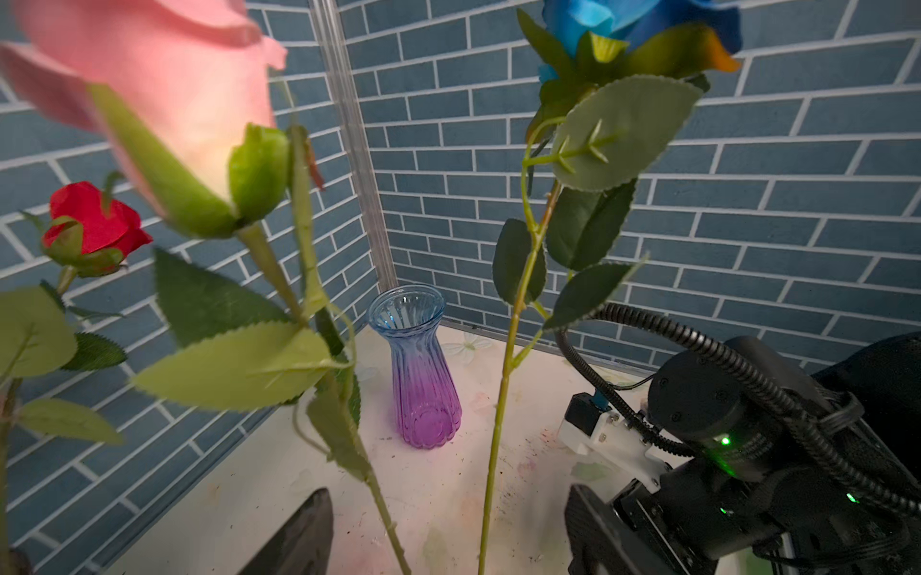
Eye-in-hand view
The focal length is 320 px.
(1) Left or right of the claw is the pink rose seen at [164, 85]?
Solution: I'm going with left.
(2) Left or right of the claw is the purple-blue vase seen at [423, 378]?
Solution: I'm going with left.
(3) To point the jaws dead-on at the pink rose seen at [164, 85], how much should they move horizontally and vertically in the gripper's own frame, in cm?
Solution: To line the gripper up with the pink rose seen at [164, 85] in its own frame, it should move 6.6 cm to the left and 9.8 cm up.
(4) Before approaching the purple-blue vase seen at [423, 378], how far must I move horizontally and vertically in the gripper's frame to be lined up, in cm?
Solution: It's 3.6 cm to the left and 19.0 cm down in the gripper's frame.
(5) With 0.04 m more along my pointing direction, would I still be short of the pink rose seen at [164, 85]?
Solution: No
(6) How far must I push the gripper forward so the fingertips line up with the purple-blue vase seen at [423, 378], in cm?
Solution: 28.7 cm ahead.
